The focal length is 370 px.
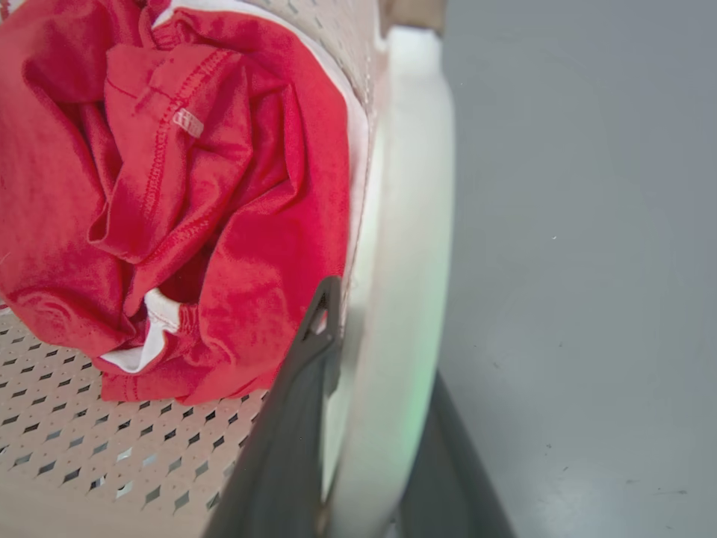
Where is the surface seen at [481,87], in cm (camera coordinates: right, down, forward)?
(6.8, -10.0, 20.3)

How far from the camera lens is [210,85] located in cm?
15.7

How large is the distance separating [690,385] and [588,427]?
0.211 ft

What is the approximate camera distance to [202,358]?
194mm

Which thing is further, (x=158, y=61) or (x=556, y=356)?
(x=556, y=356)

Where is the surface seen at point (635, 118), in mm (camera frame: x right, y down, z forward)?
(151, -82, 199)

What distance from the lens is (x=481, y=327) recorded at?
22.9 cm

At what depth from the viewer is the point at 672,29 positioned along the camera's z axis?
188mm

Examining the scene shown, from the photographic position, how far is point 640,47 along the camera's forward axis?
0.191m

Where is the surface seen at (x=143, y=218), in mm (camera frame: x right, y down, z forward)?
(-103, -24, 172)

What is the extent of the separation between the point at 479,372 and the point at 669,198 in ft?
0.483

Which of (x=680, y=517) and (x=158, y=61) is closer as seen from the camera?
(x=158, y=61)

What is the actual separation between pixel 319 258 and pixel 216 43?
0.111m

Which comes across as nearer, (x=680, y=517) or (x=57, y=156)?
(x=57, y=156)

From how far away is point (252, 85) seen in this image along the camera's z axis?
17.2 centimetres

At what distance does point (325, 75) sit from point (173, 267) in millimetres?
120

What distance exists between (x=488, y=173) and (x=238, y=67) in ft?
0.466

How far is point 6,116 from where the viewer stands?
0.158 metres

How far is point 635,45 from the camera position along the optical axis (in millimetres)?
192

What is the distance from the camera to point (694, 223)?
0.206 metres

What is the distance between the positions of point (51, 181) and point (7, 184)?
0.074 ft
